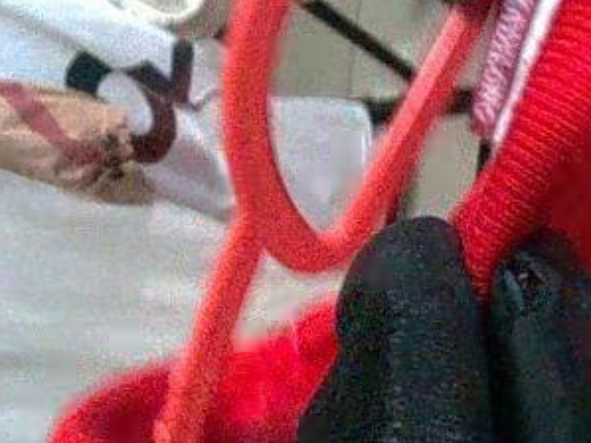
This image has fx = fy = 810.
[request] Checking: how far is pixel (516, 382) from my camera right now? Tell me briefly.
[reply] The depth of pixel (516, 382) is 6.7 centimeters.
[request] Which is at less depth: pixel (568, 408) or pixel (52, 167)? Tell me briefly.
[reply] Depth-wise, of pixel (568, 408) and pixel (52, 167), the nearer is pixel (568, 408).
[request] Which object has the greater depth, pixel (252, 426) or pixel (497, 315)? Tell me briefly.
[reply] In this photo, of pixel (252, 426) and pixel (497, 315), the more distant one is pixel (252, 426).
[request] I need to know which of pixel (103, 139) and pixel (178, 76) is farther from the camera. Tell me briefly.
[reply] In this photo, of pixel (103, 139) and pixel (178, 76), the more distant one is pixel (178, 76).
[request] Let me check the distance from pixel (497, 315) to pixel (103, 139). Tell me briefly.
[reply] Measured in 3D, the distance from pixel (497, 315) to pixel (103, 139) is 46.4 centimeters.
